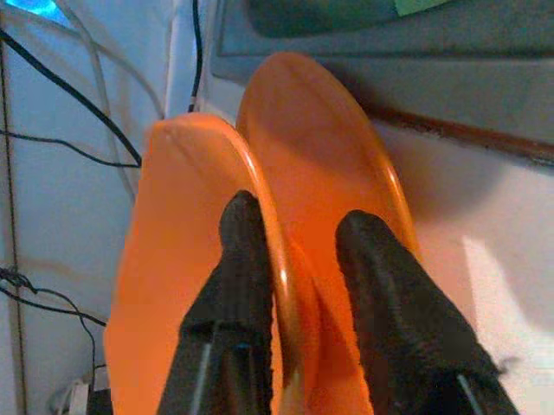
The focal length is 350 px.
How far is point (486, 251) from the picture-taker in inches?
3.61

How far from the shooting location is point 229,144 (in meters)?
0.128

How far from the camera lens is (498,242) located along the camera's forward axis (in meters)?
0.089

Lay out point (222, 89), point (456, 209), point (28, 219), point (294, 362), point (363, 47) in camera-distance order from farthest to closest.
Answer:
1. point (28, 219)
2. point (222, 89)
3. point (363, 47)
4. point (456, 209)
5. point (294, 362)

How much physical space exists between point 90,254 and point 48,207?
77 millimetres

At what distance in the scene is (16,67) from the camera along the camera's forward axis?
332mm

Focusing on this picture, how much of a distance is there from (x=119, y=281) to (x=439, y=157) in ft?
0.713

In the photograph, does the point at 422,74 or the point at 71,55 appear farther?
the point at 71,55

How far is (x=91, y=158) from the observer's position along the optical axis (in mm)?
389

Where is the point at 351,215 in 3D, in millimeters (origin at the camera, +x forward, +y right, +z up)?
(95, 19, -1)

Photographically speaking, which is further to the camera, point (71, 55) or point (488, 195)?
point (71, 55)

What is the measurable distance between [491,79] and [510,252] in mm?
44

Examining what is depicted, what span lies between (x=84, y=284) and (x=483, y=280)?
1.570ft

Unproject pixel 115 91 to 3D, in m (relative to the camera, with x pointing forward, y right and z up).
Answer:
(0.381, -0.179, 0.131)

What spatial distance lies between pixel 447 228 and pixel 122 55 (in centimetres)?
38.8

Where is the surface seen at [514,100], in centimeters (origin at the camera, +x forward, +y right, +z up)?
(8.2, 5.5, 2.6)

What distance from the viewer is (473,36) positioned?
9.2cm

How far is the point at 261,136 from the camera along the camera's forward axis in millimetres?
197

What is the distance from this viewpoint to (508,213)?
0.285 ft

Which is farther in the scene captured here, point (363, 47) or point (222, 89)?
point (222, 89)

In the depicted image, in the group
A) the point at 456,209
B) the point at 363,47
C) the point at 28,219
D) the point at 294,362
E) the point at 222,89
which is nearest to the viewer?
the point at 294,362

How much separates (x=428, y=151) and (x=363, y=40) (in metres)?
0.056

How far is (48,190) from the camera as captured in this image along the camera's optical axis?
0.389m
